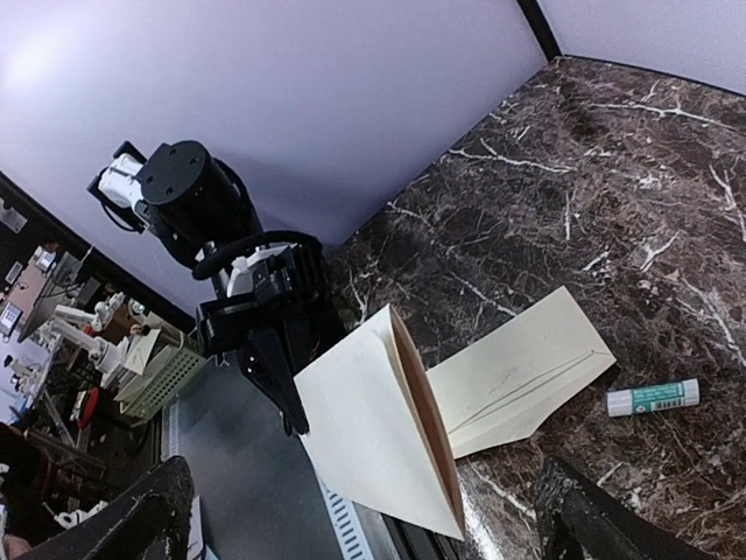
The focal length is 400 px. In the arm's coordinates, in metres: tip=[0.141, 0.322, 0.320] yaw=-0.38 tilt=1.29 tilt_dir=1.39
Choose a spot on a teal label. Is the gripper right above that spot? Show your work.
Teal label: pixel (659, 397)
Going straight down, the gripper lands at: (439, 509)
Gap right in the picture ~ 0.120 m
Gap up in the picture ~ 0.091 m
Picture right, in the arm's axes = (cos(yaw), sin(yaw)) = (cos(-0.38), sin(-0.38)) = (0.929, -0.371)
Picture up, in the arm's axes = (-sin(yaw), cos(yaw)) = (0.371, 0.929)
Move = gap right * picture right + gap up * picture up = 0.120 * (0.929, -0.371) + 0.091 * (0.371, 0.929) = (0.145, 0.040) m
Goal = tip + move = (0.141, 0.322) + (0.145, 0.040) = (0.286, 0.362) m
Distance to move = sqrt(0.145**2 + 0.040**2) = 0.150 m
Lined up (within 0.02 m)? 0.150 >= 0.02, so no
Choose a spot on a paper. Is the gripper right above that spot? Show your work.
Paper: pixel (377, 443)
Going straight down, the gripper lands at: (439, 509)
Gap right in the picture ~ -0.034 m
Gap up in the picture ~ 0.038 m
Picture right, in the arm's axes = (cos(yaw), sin(yaw)) = (cos(-0.38), sin(-0.38)) = (0.929, -0.371)
Picture up, in the arm's axes = (-sin(yaw), cos(yaw)) = (0.371, 0.929)
Move = gap right * picture right + gap up * picture up = -0.034 * (0.929, -0.371) + 0.038 * (0.371, 0.929) = (-0.017, 0.048) m
Goal = tip + move = (0.141, 0.322) + (-0.017, 0.048) = (0.124, 0.370) m
Distance to move = sqrt((-0.017)**2 + 0.048**2) = 0.051 m
Lined up (within 0.02 m)? 0.051 >= 0.02, so no
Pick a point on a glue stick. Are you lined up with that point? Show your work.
Glue stick: pixel (682, 393)
Going straight down, the gripper lands at: (439, 509)
Gap right in the picture ~ 0.142 m
Gap up in the picture ~ 0.085 m
Picture right, in the arm's axes = (cos(yaw), sin(yaw)) = (cos(-0.38), sin(-0.38)) = (0.929, -0.371)
Picture up, in the arm's axes = (-sin(yaw), cos(yaw)) = (0.371, 0.929)
Move = gap right * picture right + gap up * picture up = 0.142 * (0.929, -0.371) + 0.085 * (0.371, 0.929) = (0.163, 0.026) m
Goal = tip + move = (0.141, 0.322) + (0.163, 0.026) = (0.304, 0.348) m
Distance to move = sqrt(0.163**2 + 0.026**2) = 0.165 m
Lined up (within 0.02 m)? 0.165 >= 0.02, so no
